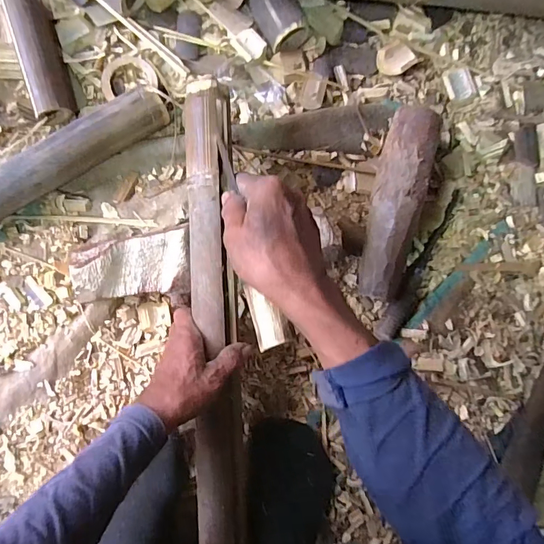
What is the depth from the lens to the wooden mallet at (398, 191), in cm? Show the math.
Edges: (419, 105), (374, 300)
Physical span parallel to the image plane: about 26.6 cm
Apparent span = sqrt((419 - 374)^2 + (300 - 105)^2) = 200 px
Focal length: about 420 px
Distance = focal length * physical span / apparent span = 420 * 26.6 / 200 = 55.9 cm
